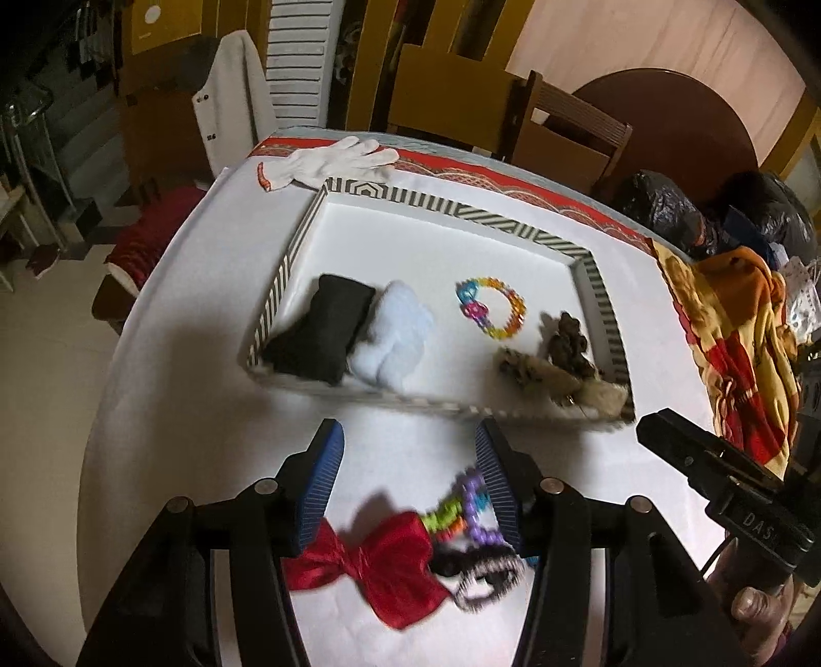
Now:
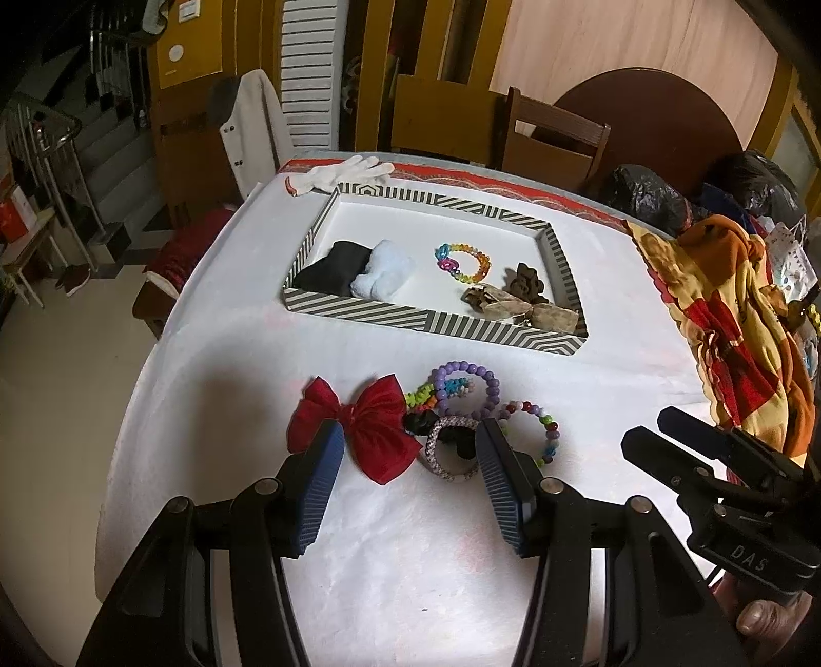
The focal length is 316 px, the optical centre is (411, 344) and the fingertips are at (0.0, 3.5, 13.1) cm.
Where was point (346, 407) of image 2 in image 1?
[352, 547]
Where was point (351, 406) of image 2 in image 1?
[358, 545]
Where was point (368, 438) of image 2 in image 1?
[382, 585]
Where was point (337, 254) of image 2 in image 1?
[327, 303]
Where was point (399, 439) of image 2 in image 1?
[422, 590]
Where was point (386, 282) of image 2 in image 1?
[400, 362]
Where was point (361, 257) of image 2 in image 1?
[360, 302]
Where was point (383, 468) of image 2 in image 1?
[401, 615]
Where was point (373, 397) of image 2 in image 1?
[389, 539]
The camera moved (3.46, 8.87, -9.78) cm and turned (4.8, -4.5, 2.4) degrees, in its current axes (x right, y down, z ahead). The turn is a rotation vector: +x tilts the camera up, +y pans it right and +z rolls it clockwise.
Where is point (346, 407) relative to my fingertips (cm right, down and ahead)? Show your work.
In image 1: (352, 547)
Lens distortion: too large to triangulate
Depth by eye ≈ 25.2 cm
Right of the camera = (x - centre x) × depth / focal length = (346 - 411) × 25.2 / 316 = -5.2 cm
Down from the camera = (y - centre y) × depth / focal length = (407 - 344) × 25.2 / 316 = 5.0 cm
Offset = (right, down, depth) - fingertips = (-5.2, 5.0, 25.2) - (0.0, 3.5, 13.1) = (-5.2, 1.5, 12.1) cm
Between the fingers? no
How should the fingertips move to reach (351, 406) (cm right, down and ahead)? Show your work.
In image 1: (358, 545)
Lens distortion: too large to triangulate
Depth by eye ≈ 25.2 cm
Right of the camera = (x - centre x) × depth / focal length = (351 - 411) × 25.2 / 316 = -4.8 cm
Down from the camera = (y - centre y) × depth / focal length = (406 - 344) × 25.2 / 316 = 4.9 cm
Offset = (right, down, depth) - fingertips = (-4.8, 4.9, 25.2) - (0.0, 3.5, 13.1) = (-4.8, 1.4, 12.1) cm
Between the fingers? no
